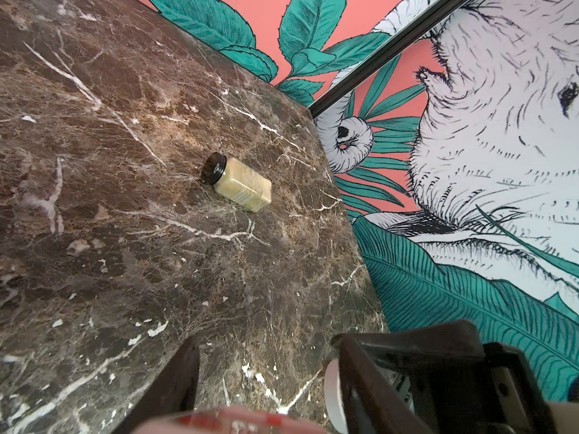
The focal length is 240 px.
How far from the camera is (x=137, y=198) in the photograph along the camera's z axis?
25.8cm

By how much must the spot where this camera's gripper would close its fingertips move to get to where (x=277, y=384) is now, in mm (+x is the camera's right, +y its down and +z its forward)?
(-7, 155, 227)

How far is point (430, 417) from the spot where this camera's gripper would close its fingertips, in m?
0.140

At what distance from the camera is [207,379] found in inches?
9.98

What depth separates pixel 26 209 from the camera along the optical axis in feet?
0.598

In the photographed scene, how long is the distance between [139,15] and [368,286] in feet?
2.266

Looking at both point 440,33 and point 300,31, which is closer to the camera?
point 300,31

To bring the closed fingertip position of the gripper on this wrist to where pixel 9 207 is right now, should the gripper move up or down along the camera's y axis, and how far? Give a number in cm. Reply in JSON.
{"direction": "up", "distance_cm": 5.5}

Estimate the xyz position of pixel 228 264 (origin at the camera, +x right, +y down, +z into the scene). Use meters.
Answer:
(-0.084, 0.060, 0.326)

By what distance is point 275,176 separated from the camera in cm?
48.9

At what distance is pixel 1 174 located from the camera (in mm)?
177

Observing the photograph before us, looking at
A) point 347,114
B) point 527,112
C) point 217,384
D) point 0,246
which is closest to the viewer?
point 0,246

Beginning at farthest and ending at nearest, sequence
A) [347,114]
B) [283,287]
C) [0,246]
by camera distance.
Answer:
[347,114] > [283,287] > [0,246]

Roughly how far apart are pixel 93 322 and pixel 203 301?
10.6 cm

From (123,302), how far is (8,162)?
14.7 cm

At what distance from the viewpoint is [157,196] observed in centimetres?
27.7

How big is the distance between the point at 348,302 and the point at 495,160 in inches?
17.28

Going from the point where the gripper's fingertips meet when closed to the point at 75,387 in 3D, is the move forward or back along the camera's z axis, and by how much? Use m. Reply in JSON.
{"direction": "forward", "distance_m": 0.079}

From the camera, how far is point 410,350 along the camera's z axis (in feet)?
0.474

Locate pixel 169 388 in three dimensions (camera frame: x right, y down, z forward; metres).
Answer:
(-0.033, 0.045, 0.066)

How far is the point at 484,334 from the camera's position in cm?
58.5

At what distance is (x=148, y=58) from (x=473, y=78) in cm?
69.2

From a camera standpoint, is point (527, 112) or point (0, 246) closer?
point (0, 246)

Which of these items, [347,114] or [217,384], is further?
[347,114]

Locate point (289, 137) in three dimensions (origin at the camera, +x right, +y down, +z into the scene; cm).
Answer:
(-0.2, -18.2, 59.6)

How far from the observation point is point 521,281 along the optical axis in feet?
1.807

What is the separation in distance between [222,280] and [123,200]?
0.144 metres
